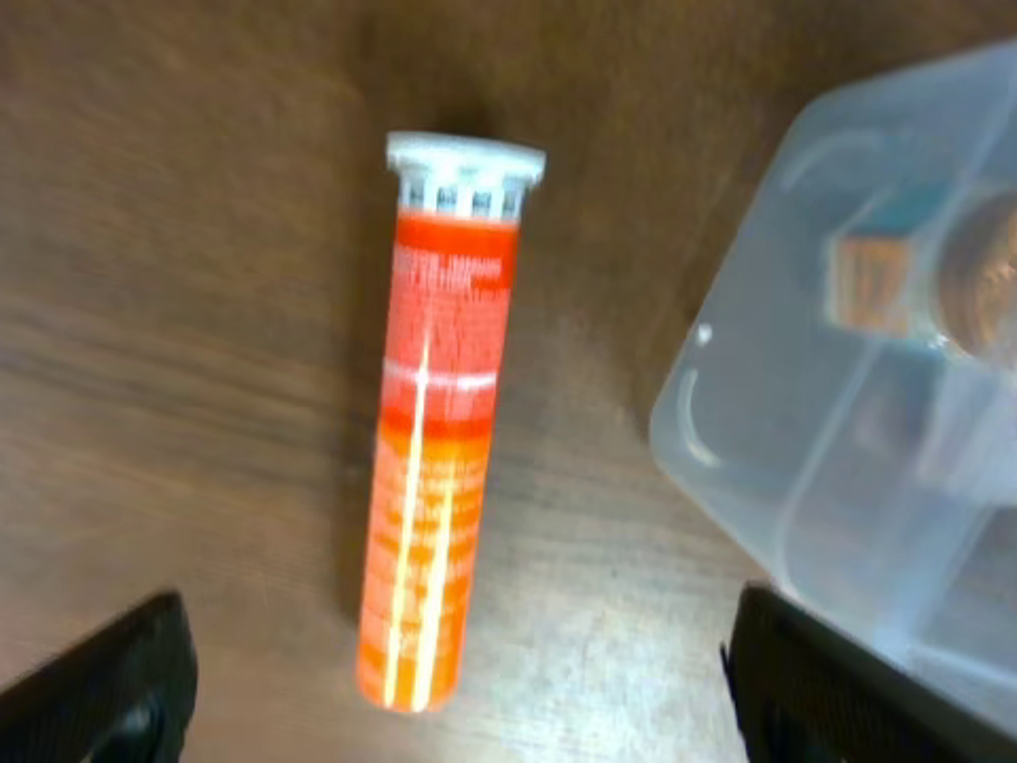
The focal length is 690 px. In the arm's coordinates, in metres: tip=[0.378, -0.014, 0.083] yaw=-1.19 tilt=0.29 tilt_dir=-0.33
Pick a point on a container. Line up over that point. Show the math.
Container: at (873, 520)
Spot straight below the gripper: (404, 461)
Gap right in the image ≈ 0.158 m
Gap up in the image ≈ -0.039 m
Image right, in the arm's axes = (cos(yaw), sin(yaw)) = (cos(-1.19), sin(-1.19)) = (0.372, -0.928)
Image up, in the arm's axes = (-sin(yaw), cos(yaw)) = (0.928, 0.372)
Move = gap right × image right + gap up × image up = 0.158 × (0.372, -0.928) + (-0.039) × (0.928, 0.372) = (0.023, -0.161) m
Goal = tip + move = (0.378, -0.014) + (0.023, -0.161) = (0.401, -0.175) m
Distance to move = √(0.023² + (-0.161)²) = 0.163 m
Lined up before moving (within 0.02 m)? 0.163 ≥ 0.02, so no
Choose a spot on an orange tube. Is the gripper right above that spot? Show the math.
Orange tube: at (469, 179)
Spot straight below the gripper: (404, 461)
Gap right in the image ≈ 0.014 m
Gap up in the image ≈ 0.064 m
Image right, in the arm's axes = (cos(yaw), sin(yaw)) = (cos(-1.19), sin(-1.19)) = (0.372, -0.928)
Image up, in the arm's axes = (-sin(yaw), cos(yaw)) = (0.928, 0.372)
Move = gap right × image right + gap up × image up = 0.014 × (0.372, -0.928) + 0.064 × (0.928, 0.372) = (0.065, 0.011) m
Goal = tip + move = (0.378, -0.014) + (0.065, 0.011) = (0.443, -0.003) m
Distance to move = √(0.065² + 0.011²) = 0.066 m
Lined up (within 0.02 m)? 0.066 ≥ 0.02, so no
